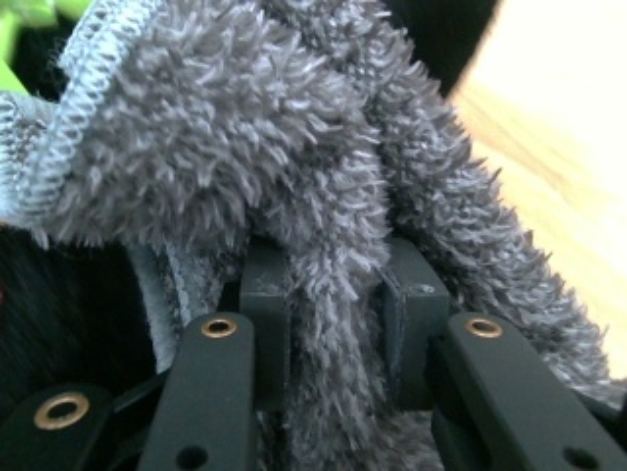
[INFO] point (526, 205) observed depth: 19 centimetres
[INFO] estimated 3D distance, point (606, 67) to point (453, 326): 22 centimetres
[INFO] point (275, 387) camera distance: 8 centimetres
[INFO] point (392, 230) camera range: 10 centimetres
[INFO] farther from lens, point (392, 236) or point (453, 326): Point (392, 236)
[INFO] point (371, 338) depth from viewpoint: 8 centimetres
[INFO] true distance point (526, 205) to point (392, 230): 12 centimetres
